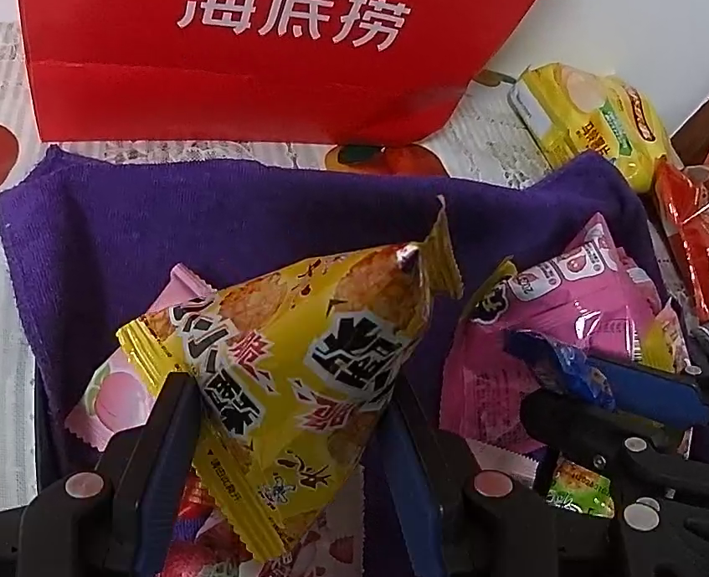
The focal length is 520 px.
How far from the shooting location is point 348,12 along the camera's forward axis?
0.617 ft

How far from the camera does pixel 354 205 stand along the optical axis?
0.225m

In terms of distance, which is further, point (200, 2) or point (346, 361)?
point (200, 2)

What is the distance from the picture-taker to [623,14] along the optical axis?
365 millimetres

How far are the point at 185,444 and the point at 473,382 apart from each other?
0.483 ft

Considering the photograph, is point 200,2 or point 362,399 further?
point 200,2

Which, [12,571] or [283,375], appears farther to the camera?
[283,375]

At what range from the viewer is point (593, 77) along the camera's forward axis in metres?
0.343

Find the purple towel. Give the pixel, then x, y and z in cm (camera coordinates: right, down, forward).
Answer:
(212,210), at (-5.6, -3.1, 19.8)

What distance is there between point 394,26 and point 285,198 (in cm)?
8.9

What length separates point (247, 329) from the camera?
102 mm

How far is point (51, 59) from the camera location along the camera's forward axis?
172 millimetres

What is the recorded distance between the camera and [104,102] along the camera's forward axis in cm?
20.2

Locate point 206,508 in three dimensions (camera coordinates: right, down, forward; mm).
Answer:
(-40, 62, 130)

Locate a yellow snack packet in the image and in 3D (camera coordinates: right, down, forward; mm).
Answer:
(295, 345), at (-11, 10, 93)

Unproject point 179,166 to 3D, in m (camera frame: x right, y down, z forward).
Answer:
(-0.068, -0.048, 0.189)

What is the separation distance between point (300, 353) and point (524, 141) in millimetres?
324

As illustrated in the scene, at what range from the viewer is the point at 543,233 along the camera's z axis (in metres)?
0.279

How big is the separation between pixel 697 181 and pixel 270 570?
396mm
